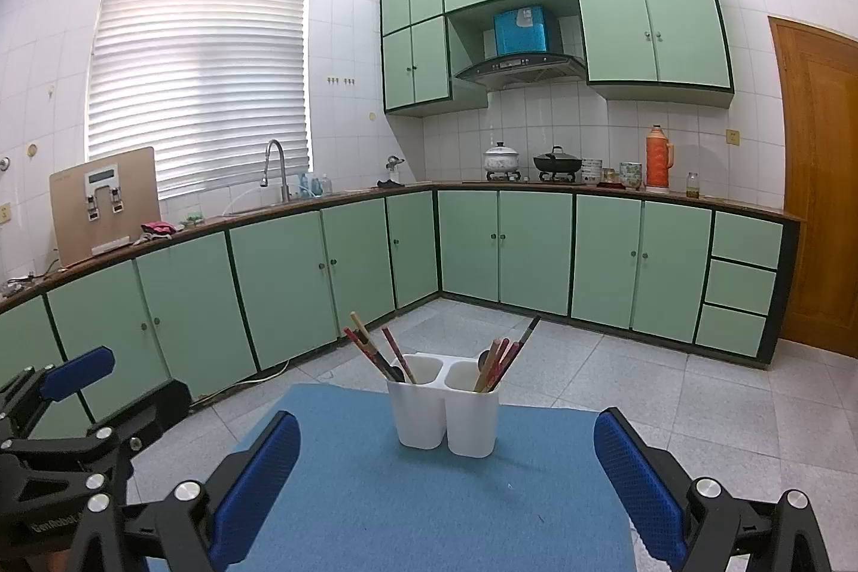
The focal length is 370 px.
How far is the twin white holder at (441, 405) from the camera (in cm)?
48.6
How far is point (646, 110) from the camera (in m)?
1.771
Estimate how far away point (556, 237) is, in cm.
189.4
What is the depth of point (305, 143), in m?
2.041
